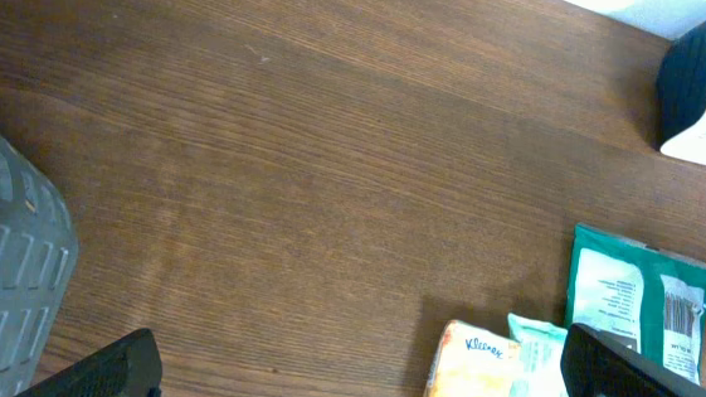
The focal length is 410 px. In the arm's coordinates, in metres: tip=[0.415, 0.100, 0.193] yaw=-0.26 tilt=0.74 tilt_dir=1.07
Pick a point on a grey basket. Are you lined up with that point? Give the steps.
Grey basket: at (19, 247)
Where the gripper would land, going straight down: (299, 325)
Gap right in the image ~ -0.137 m
Gap up in the image ~ 0.036 m
Image right, in the arm's axes = (cos(yaw), sin(yaw)) = (cos(-0.26), sin(-0.26)) = (0.966, -0.257)
Image up, in the arm's axes = (-sin(yaw), cos(yaw)) = (0.257, 0.966)
Move = gap right * image right + gap up * image up = -0.137 * (0.966, -0.257) + 0.036 * (0.257, 0.966) = (-0.123, 0.070) m
New position = tip + move = (0.415, 0.100) + (-0.123, 0.070) = (0.292, 0.170) m
Length of the move = sqrt((-0.123)**2 + 0.070**2) = 0.142 m
Lined up (within 0.02 m)? 0.142 >= 0.02, so no
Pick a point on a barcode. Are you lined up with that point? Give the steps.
Barcode: at (680, 309)
Where the gripper would land, going straight down: (299, 325)
Gap right in the image ~ 0.319 m
Gap up in the image ~ 0.014 m
Image right, in the arm's axes = (cos(yaw), sin(yaw)) = (cos(-0.26), sin(-0.26)) = (0.966, -0.257)
Image up, in the arm's axes = (-sin(yaw), cos(yaw)) = (0.257, 0.966)
Move = gap right * image right + gap up * image up = 0.319 * (0.966, -0.257) + 0.014 * (0.257, 0.966) = (0.312, -0.068) m
New position = tip + move = (0.415, 0.100) + (0.312, -0.068) = (0.727, 0.032) m
Length of the move = sqrt(0.312**2 + (-0.068)**2) = 0.319 m
Lined up (within 0.02 m)? 0.319 >= 0.02, so no
